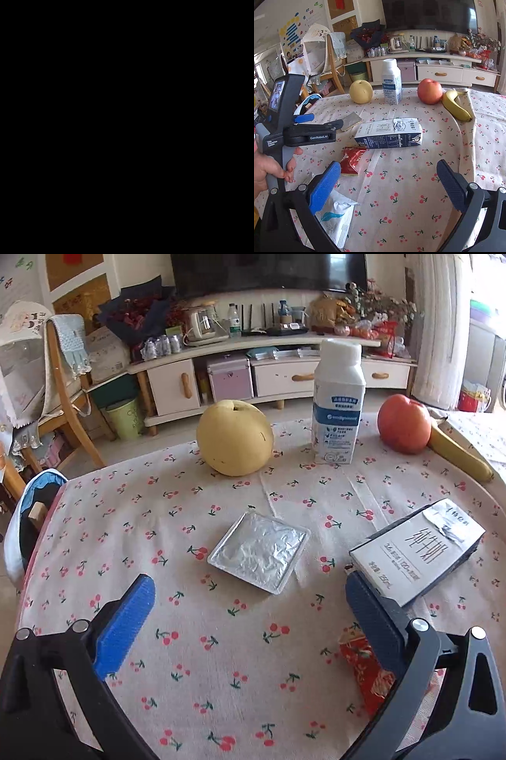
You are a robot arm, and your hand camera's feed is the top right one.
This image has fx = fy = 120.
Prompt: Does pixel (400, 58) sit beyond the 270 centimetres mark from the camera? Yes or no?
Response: No

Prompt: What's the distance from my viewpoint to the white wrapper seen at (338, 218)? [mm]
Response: 131 millimetres

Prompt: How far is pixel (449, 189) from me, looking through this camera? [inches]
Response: 2.8 inches

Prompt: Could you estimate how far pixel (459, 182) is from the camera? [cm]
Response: 6.5 centimetres

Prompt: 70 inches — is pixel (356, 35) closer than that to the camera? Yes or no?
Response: Yes

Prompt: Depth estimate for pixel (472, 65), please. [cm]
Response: 98.7 centimetres

